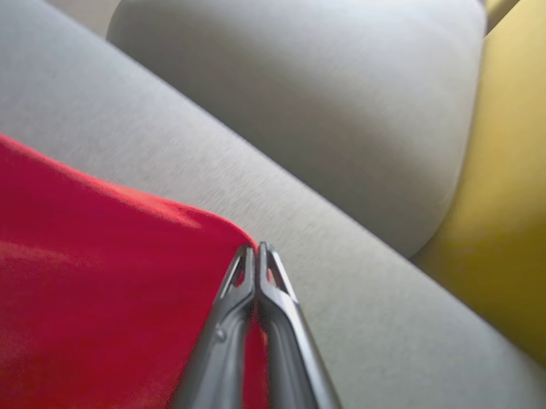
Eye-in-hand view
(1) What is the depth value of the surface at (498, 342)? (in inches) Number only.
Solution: 10.3
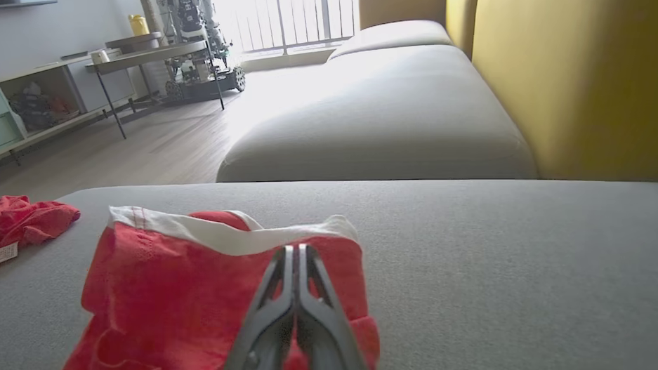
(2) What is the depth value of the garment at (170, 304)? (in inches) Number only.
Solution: 6.6
